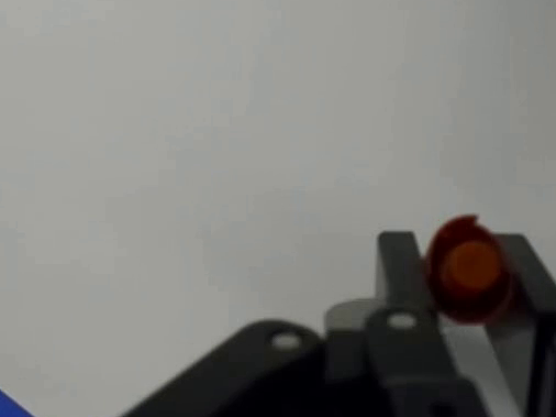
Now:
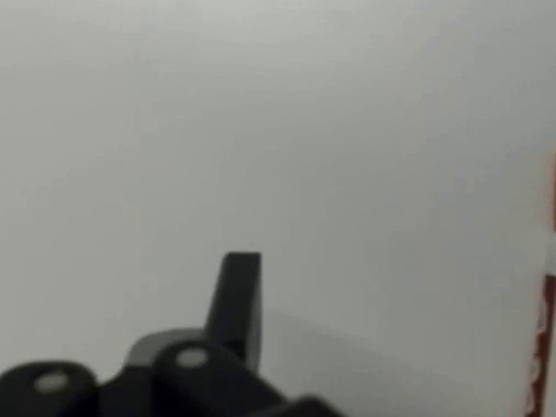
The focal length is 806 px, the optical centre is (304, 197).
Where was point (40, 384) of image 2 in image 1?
on the gripper
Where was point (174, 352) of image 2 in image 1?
on the gripper
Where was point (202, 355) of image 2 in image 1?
on the gripper
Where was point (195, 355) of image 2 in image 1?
on the gripper
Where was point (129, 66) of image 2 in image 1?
out of view
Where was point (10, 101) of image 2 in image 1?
out of view
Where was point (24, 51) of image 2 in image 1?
out of view
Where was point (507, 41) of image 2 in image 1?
out of view
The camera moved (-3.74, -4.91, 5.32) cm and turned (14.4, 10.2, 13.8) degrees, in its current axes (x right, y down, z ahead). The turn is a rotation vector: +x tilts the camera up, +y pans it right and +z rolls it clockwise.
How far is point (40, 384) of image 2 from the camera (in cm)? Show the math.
Match in image 1: it moves with the camera, so can't triangulate
Depth by eye ≈ 10.8 cm
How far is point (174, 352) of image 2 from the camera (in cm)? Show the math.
Match in image 1: it moves with the camera, so can't triangulate
Depth by eye ≈ 11.8 cm
